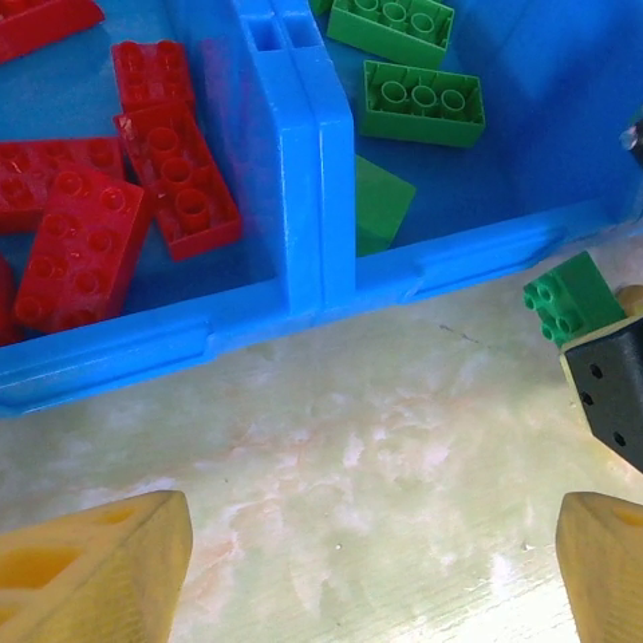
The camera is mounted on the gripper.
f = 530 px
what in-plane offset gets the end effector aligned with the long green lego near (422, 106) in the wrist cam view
2.3 cm to the right / 3.8 cm up
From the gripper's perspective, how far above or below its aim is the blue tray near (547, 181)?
0.5 cm up
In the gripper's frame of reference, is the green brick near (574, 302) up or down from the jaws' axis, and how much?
3.1 cm down
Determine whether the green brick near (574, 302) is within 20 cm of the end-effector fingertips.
yes
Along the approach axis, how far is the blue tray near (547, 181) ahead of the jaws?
19.9 cm
